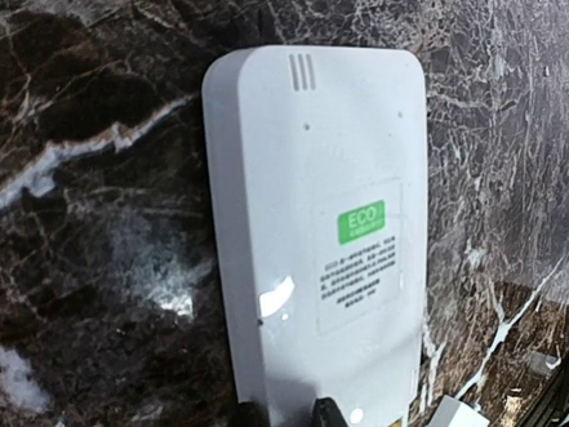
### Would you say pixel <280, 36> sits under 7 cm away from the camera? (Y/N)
N

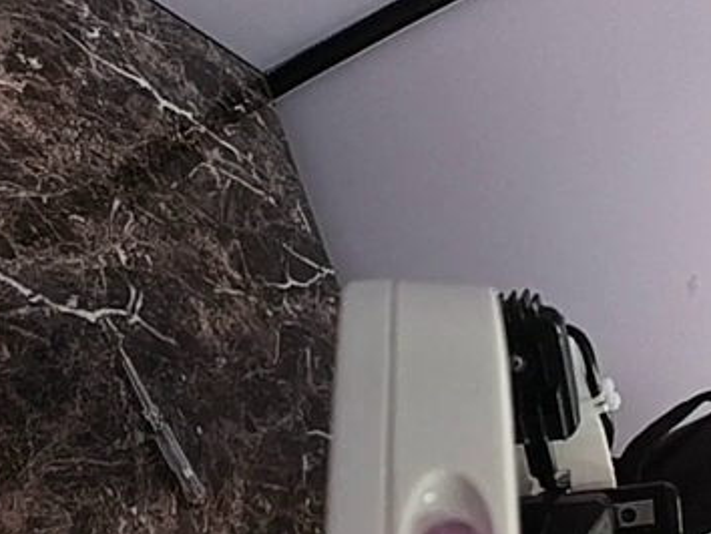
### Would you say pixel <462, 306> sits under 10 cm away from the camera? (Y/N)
Y

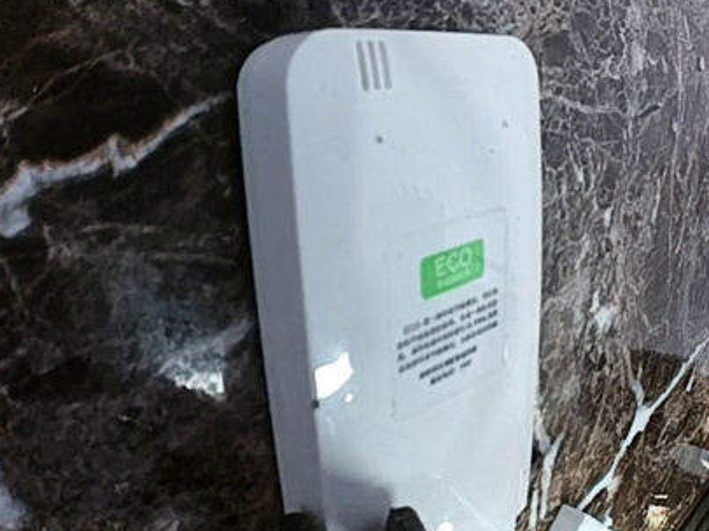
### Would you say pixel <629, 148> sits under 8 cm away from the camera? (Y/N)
N

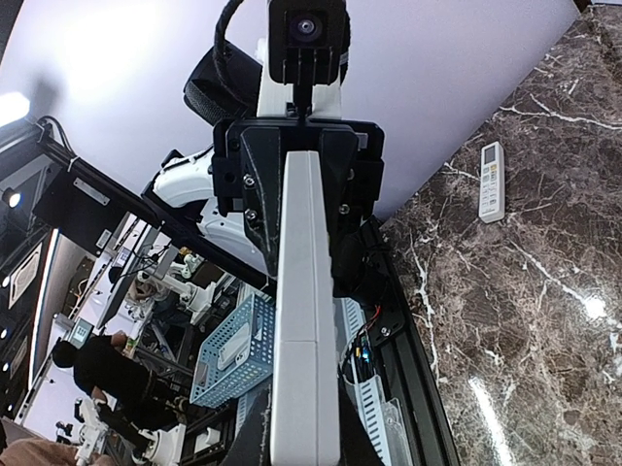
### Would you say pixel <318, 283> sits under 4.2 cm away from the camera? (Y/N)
N

